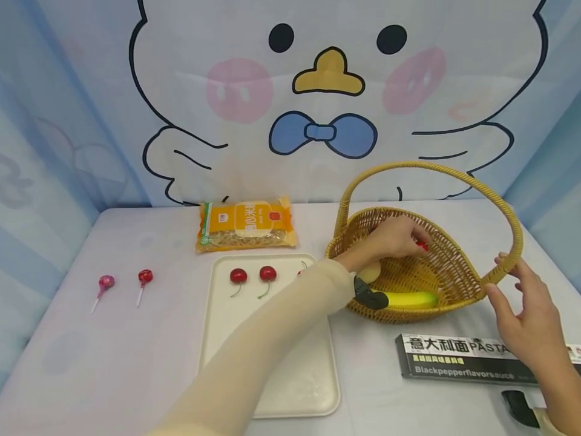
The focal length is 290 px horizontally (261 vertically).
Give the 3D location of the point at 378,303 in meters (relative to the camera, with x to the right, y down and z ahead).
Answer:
(0.127, 0.136, 0.428)

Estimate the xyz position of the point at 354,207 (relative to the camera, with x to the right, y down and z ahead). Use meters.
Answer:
(0.161, -0.029, 0.752)

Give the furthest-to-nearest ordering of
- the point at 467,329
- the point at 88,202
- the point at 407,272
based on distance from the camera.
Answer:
the point at 88,202, the point at 407,272, the point at 467,329

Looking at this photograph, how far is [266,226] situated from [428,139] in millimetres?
395

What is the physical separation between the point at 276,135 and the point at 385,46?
236mm

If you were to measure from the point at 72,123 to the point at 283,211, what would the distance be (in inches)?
18.21

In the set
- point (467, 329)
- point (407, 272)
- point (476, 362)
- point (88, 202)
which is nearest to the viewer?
point (476, 362)

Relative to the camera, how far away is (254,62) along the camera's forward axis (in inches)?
17.90

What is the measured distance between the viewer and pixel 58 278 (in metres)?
0.547

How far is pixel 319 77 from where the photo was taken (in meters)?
0.514

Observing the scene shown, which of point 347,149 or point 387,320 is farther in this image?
point 347,149

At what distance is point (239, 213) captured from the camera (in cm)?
65.0

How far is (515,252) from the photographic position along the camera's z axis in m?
0.392

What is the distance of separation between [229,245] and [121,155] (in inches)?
12.30

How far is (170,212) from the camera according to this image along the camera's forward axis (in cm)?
69.5

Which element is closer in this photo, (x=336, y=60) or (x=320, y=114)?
(x=336, y=60)

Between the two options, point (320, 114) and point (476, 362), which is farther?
point (320, 114)

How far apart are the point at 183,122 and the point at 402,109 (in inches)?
15.87

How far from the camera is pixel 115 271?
1.879ft

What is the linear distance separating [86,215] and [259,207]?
391mm

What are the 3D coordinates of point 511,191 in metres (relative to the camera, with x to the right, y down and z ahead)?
(0.519, -0.069, 0.718)

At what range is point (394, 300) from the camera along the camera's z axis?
501 mm

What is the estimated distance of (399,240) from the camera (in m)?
0.472
